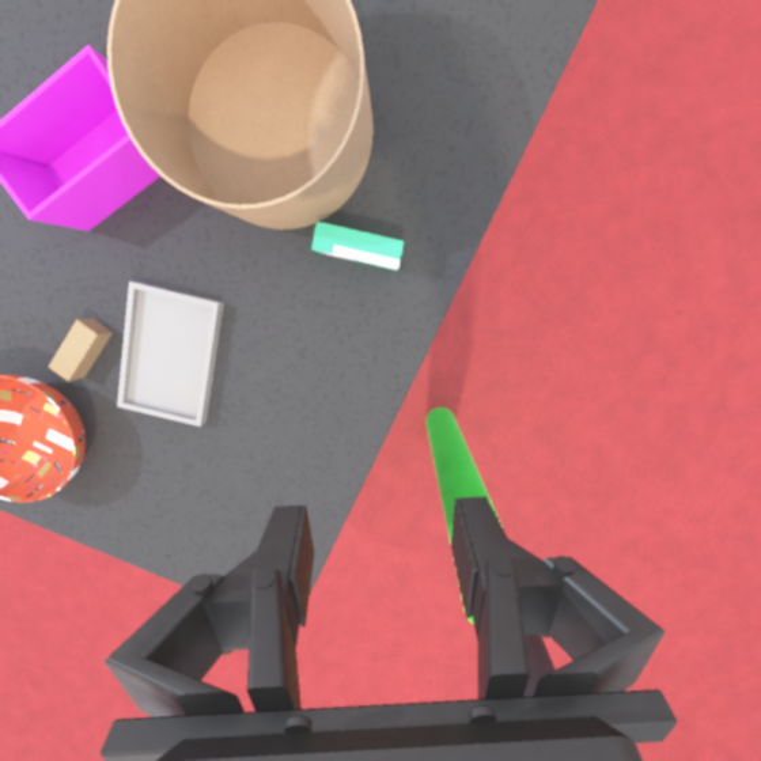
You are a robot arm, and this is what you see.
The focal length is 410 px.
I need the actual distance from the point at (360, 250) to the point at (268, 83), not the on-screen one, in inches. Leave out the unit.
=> 8
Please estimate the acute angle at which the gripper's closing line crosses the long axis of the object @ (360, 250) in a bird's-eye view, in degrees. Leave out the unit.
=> 15
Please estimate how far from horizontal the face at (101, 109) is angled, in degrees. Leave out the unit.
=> 90
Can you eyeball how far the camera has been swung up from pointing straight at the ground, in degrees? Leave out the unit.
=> 13
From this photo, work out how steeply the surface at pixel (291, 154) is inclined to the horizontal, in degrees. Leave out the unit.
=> 0
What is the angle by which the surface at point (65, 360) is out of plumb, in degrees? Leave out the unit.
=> 90
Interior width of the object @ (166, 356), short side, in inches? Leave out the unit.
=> 4
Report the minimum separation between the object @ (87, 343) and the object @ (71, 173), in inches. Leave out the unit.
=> 4
